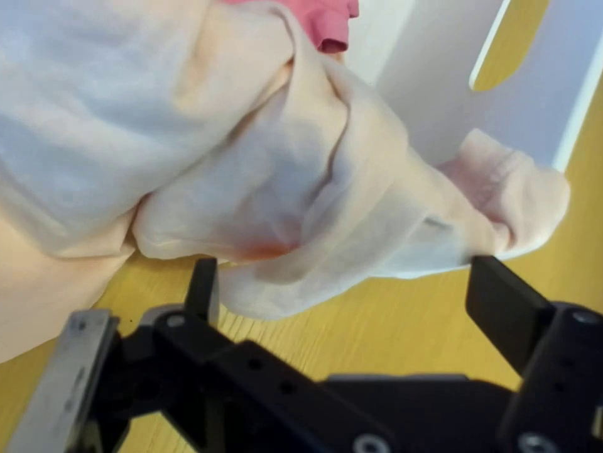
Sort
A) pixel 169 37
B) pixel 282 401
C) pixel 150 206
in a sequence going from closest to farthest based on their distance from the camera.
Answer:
pixel 282 401 < pixel 169 37 < pixel 150 206

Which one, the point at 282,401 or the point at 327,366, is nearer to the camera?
the point at 282,401

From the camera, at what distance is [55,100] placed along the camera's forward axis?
13.3cm

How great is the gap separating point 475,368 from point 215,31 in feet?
1.142

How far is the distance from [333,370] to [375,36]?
0.240m

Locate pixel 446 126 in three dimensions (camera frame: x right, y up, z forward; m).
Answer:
(0.073, 0.051, 0.241)

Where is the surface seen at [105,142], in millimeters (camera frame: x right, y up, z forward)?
(-61, 26, 140)

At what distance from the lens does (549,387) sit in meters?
0.085

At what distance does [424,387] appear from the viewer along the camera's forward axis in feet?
0.297

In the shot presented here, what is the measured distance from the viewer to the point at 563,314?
0.372 feet

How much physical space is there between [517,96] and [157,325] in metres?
0.184

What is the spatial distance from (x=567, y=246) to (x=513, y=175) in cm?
30.8

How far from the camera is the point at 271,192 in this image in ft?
0.511

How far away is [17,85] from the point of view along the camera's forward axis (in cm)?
13.0

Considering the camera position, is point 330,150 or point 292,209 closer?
point 330,150

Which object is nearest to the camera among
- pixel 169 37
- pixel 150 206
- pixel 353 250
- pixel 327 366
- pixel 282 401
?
pixel 282 401

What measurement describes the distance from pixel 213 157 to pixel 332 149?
43 mm

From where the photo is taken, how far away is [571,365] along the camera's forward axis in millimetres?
92

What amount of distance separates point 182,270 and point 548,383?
0.222m

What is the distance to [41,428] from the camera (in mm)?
75

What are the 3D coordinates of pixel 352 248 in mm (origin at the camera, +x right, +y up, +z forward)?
(16, -7, 152)

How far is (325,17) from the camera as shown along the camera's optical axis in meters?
0.259

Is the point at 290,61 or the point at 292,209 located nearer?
the point at 290,61
